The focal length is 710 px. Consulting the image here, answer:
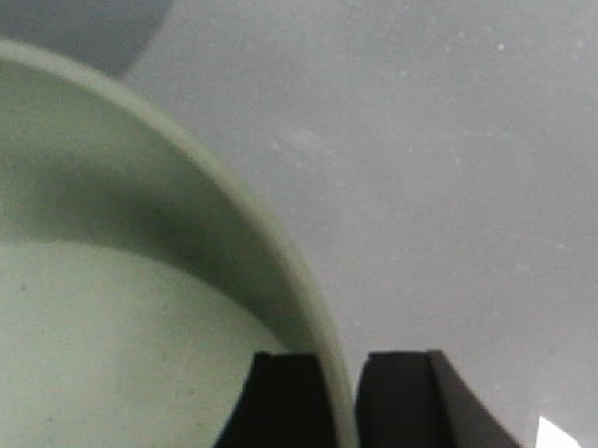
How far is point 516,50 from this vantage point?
152 millimetres

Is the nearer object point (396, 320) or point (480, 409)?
point (480, 409)

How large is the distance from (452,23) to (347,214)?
1.90 inches

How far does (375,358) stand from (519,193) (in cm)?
6.5

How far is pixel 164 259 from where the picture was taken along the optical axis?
0.148 meters

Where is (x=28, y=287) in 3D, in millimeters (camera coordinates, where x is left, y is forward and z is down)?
(55, 149, 13)

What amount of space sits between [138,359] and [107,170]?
0.133ft

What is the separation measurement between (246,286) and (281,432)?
0.060m

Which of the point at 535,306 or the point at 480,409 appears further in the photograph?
the point at 535,306

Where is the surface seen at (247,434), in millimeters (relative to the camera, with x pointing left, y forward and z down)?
(6, 89, 26)

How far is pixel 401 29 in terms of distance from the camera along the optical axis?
156mm

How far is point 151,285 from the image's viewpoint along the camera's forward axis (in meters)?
0.149

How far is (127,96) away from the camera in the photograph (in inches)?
6.28

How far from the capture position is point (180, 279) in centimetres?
14.8

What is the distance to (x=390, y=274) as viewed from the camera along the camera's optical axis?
160 millimetres

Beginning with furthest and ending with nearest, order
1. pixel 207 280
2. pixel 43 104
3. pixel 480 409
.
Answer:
1. pixel 207 280
2. pixel 43 104
3. pixel 480 409

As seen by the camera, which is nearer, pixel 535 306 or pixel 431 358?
pixel 431 358

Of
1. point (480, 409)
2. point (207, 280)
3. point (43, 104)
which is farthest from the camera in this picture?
point (207, 280)

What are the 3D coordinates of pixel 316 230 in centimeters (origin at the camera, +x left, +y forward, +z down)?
(-0.4, 16.2, 0.1)

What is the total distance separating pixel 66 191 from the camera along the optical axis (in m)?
0.141

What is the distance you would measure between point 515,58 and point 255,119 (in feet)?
0.194

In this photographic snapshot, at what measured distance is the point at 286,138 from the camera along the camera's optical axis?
0.529 feet

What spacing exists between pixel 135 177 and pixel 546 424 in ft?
0.339
